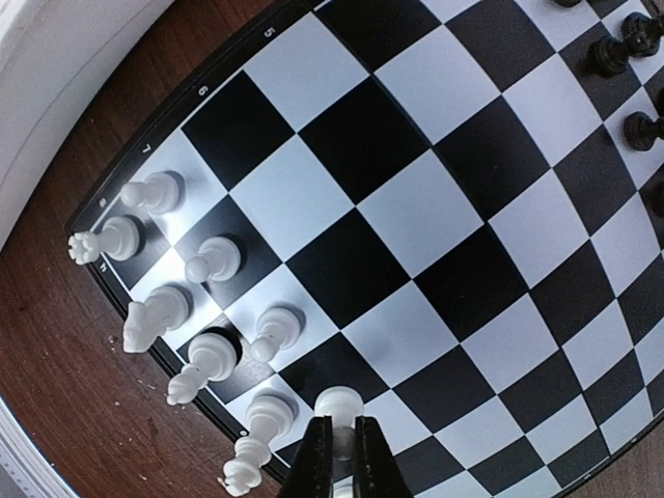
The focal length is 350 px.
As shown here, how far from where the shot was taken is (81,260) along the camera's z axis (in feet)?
0.33

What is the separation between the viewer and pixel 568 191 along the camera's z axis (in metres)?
0.11

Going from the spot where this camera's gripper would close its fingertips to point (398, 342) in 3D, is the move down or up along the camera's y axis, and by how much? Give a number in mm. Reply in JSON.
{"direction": "up", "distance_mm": 20}

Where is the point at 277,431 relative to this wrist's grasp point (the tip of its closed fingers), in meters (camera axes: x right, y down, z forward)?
(-0.025, 0.017, 0.030)

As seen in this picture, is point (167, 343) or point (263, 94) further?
point (167, 343)

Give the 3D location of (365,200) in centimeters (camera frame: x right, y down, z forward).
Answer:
(0.9, -1.5, 11.5)

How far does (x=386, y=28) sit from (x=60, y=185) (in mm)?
170

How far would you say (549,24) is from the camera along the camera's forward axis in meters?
0.10

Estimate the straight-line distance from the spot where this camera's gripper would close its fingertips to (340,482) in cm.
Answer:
7.3

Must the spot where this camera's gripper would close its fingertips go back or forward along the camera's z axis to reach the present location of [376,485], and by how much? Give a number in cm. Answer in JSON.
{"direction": "back", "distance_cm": 3.2}

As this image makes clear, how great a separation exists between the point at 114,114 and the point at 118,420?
172mm

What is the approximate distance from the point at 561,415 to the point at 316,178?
148mm

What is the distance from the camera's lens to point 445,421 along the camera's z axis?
12.9 cm

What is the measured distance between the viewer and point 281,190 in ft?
0.38

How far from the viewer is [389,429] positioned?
131 millimetres

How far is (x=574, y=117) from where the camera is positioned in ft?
0.34

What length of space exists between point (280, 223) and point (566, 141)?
107 millimetres

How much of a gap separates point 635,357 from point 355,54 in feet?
0.58

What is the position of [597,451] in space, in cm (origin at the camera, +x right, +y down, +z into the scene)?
(13.7, 10.8, 12.8)

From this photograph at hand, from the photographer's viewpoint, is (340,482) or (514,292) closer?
(514,292)

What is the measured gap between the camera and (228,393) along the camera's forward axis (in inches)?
5.28

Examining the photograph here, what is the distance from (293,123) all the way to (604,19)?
134 mm

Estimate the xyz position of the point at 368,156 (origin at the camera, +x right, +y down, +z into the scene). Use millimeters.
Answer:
(10, -29, 113)

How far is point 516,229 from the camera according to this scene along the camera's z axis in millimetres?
112

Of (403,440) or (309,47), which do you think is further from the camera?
(403,440)
